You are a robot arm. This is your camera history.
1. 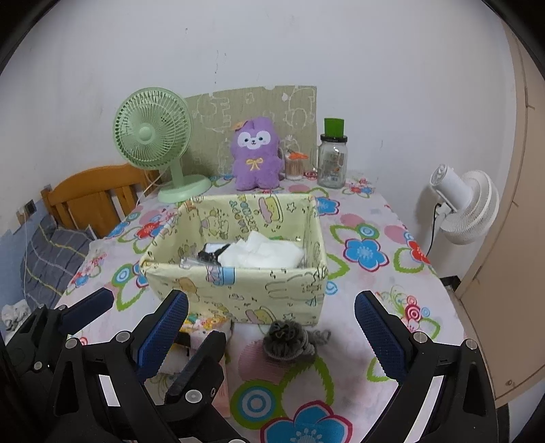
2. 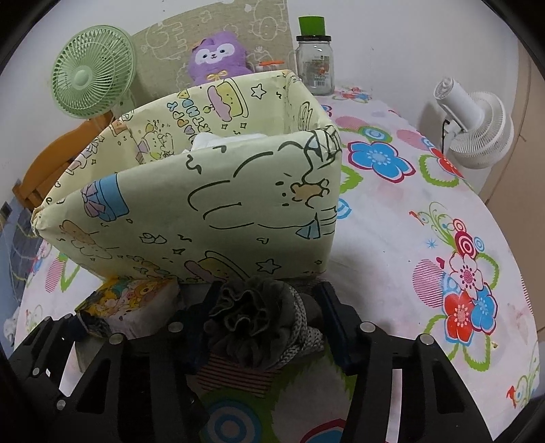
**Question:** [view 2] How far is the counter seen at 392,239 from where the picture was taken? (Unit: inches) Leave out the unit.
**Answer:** 5.6

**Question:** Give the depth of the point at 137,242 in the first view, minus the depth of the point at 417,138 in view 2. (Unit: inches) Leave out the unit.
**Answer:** 6.2

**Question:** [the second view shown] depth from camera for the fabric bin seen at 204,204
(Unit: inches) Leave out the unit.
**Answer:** 2.9

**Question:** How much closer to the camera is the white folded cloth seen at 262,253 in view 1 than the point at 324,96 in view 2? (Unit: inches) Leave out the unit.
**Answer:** 4.2

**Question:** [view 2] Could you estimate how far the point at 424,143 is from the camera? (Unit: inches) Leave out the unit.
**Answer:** 8.8

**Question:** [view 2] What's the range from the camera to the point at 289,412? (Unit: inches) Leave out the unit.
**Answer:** 3.3

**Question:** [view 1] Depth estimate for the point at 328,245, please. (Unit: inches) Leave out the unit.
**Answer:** 13.8

